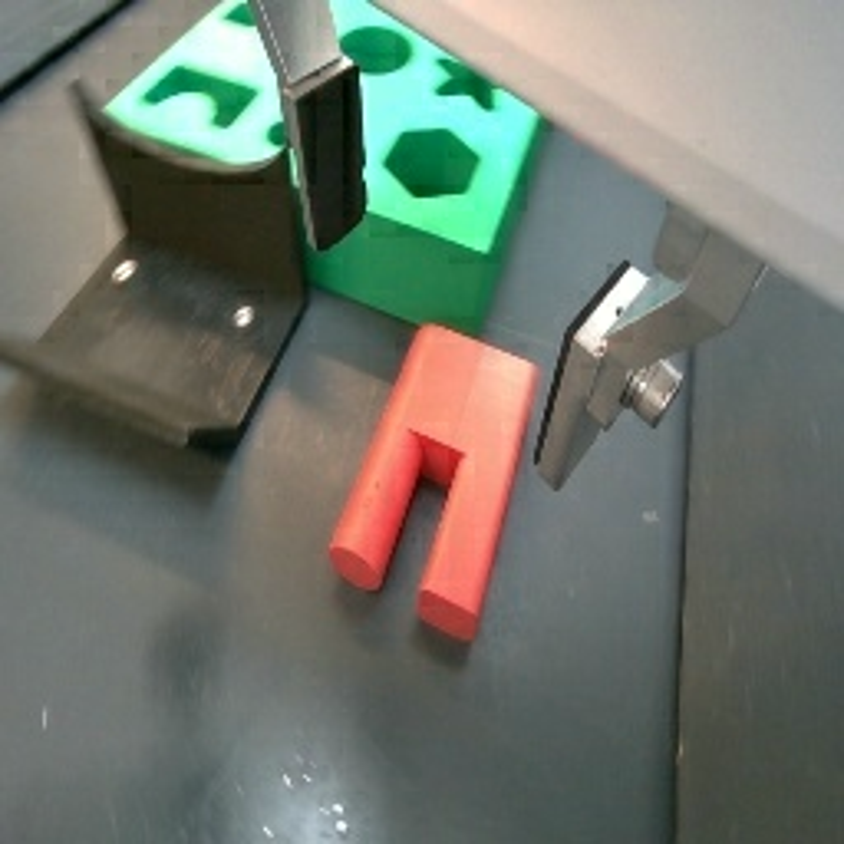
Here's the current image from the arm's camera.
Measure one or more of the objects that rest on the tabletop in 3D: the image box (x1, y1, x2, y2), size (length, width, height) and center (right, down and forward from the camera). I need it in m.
red U-shaped block: [330, 326, 537, 640]; [0.100, 0.061, 0.024]; [0.009, 0.016, 0.230] m

